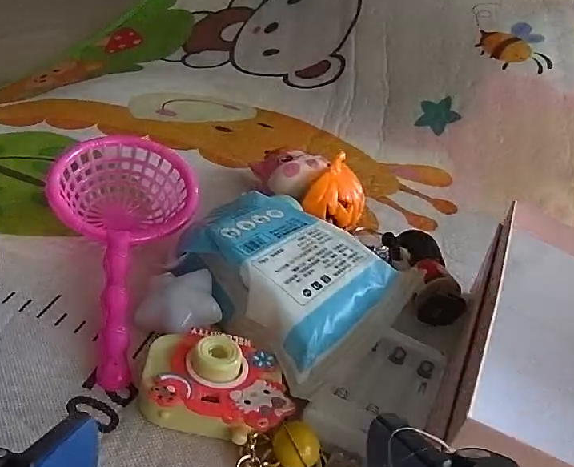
Comparing the spot at (30, 120) and the spot at (338, 311), the smaller distance from the camera belongs to the spot at (338, 311).
As far as I can tell, the spot at (259, 294) is 24.7 centimeters from the camera.
The image puts the spot at (162, 308) at a depth of 25.4 centimeters.
Along the optical axis, the spot at (563, 233) lies beyond the spot at (48, 379) by 9.5 centimeters.
Measured in 3D, the distance from the spot at (259, 294) to the spot at (338, 311) is 3.4 centimeters.
Measured from the camera, the spot at (420, 222) is 43.0 centimeters away.
